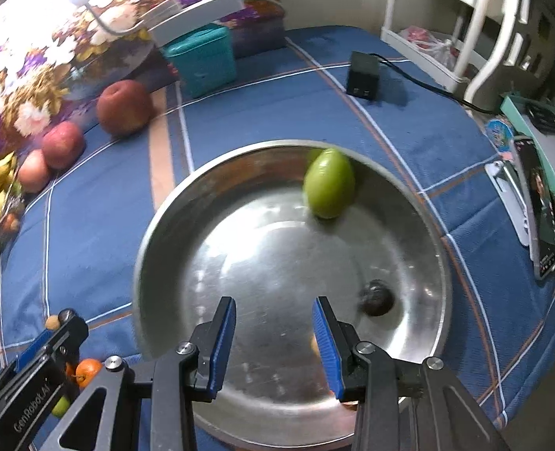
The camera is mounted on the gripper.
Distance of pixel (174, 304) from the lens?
~17.0 cm

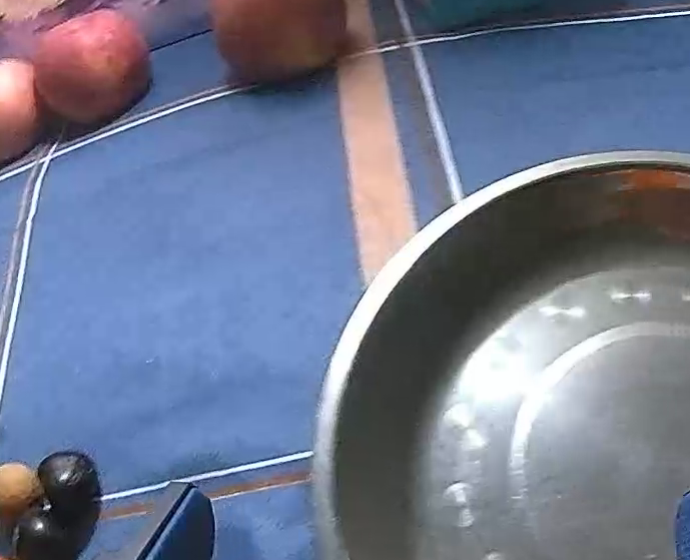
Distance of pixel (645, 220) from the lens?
~22.2 cm

